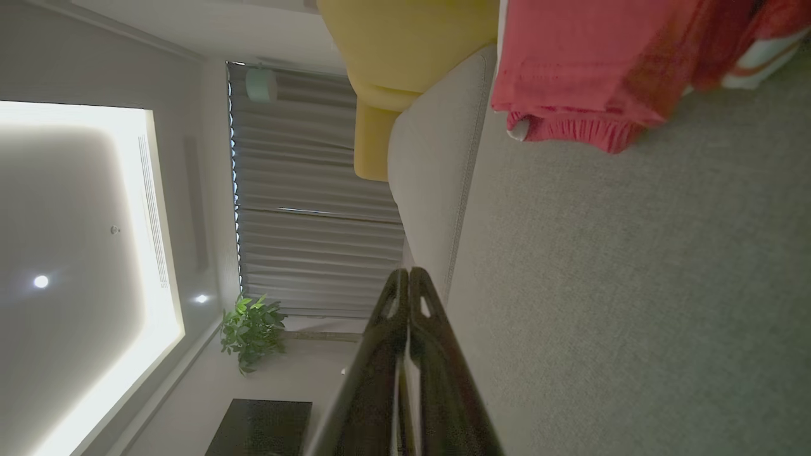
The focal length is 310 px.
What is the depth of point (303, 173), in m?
3.650
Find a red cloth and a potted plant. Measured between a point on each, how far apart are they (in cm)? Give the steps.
Red cloth: at (604, 59), depth: about 11.3 cm
Potted plant: at (251, 328), depth: about 324.3 cm
Gap in the image plane: about 188.6 cm
Depth gap = 324.3 - 11.3 = 313.0 cm
Distance = sqrt(gap in the image plane^2 + depth gap^2) = sqrt(188.6^2 + 313.0^2) = 365.4 cm
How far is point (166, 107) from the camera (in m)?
2.763
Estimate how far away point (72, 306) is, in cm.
211.5
